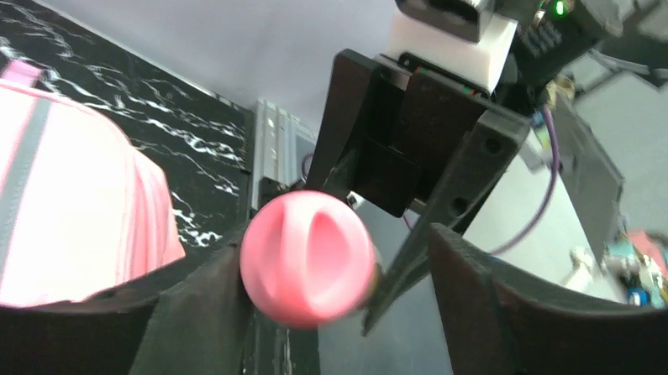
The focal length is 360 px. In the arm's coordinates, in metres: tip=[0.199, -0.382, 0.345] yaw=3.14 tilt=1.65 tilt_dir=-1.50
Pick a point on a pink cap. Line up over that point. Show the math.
Pink cap: at (307, 258)
Where the gripper would land: below the image
Gap right in the image ≈ -0.025 m
Gap up in the image ≈ -0.033 m (measured parallel to the ground, though from here the point appears above the landing spot)
Image right, in the arm's axes = (cos(yaw), sin(yaw)) = (cos(3.14), sin(3.14)) = (-1.000, 0.002)
Image up, in the arm's axes = (-sin(yaw), cos(yaw)) = (-0.002, -1.000)
Move = gap right · image right + gap up · image up = -0.025 · (-1.000, 0.002) + (-0.033) · (-0.002, -1.000) = (0.025, 0.033) m
New position = tip + move = (0.199, -0.382) + (0.025, 0.033) = (0.224, -0.349) m
Length of the move = √(0.025² + 0.033²) = 0.041 m
Lined up already (within 0.02 m)? 0.041 ≥ 0.02, so no
